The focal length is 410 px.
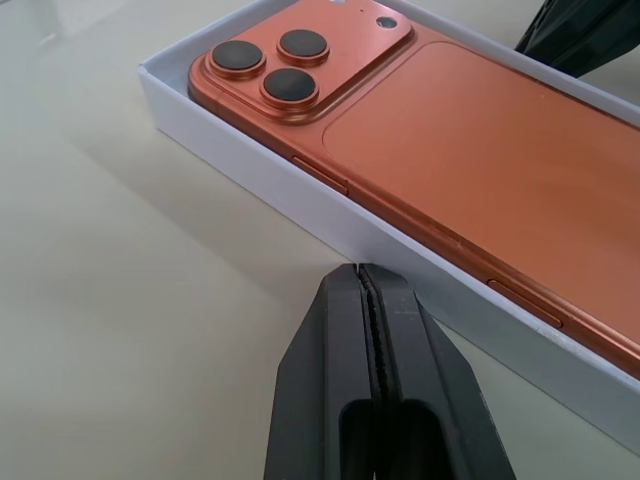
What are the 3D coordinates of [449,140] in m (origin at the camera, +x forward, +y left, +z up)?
(0.103, -0.033, 0.026)

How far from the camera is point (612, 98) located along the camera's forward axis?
0.394ft

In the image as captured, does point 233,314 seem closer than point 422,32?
Yes

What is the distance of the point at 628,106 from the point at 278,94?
0.343 feet

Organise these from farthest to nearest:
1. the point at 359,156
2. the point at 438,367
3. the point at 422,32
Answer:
the point at 422,32 → the point at 359,156 → the point at 438,367

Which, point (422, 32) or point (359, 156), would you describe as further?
point (422, 32)

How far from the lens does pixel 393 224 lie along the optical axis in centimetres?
9.2

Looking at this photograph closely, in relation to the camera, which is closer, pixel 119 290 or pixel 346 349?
pixel 346 349

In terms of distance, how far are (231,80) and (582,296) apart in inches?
3.79

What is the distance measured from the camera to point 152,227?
10.9 centimetres

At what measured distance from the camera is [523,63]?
0.126 m

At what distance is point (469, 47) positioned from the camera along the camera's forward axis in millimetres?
133

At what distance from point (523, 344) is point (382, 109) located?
67 mm

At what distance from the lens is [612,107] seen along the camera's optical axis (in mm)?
120

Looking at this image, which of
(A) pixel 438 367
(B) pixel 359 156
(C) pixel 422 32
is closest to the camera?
(A) pixel 438 367

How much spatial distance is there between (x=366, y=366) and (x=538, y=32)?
14.0 centimetres

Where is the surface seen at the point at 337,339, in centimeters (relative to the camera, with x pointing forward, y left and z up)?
(6.3, -0.3, -1.6)

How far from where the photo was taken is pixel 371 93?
0.362ft

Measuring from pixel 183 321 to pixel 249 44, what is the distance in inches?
2.98

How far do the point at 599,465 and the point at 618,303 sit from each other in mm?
36

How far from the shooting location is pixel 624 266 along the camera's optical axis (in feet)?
0.286

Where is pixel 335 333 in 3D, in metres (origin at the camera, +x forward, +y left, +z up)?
(0.064, -0.003, -0.015)

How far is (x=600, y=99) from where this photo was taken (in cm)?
12.1
